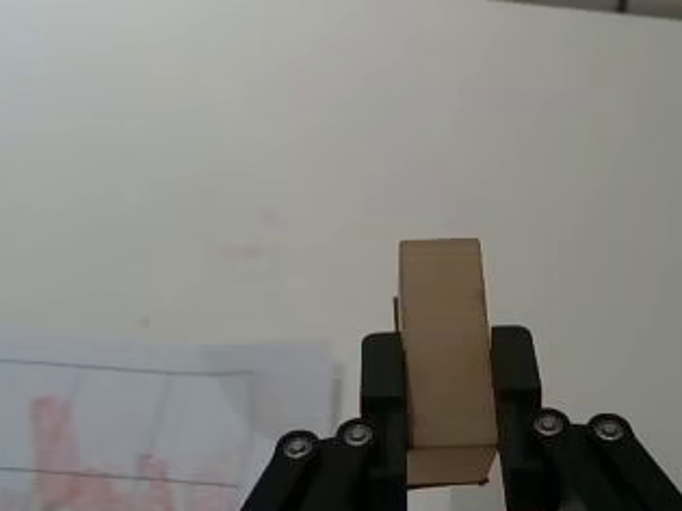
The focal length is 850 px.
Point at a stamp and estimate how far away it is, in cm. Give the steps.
Pixel: (442, 351)
Opposite edges: (438, 239), (453, 483)
Span in the image = sqrt((453 - 438)^2 + (483 - 239)^2) = 244 px
Real span: about 4.7 cm
Distance from the camera = focal length * real span / span in the image = 850 * 4.7 / 244 = 16.4 cm
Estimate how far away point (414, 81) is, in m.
0.423
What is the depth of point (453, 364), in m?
0.162
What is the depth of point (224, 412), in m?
0.300
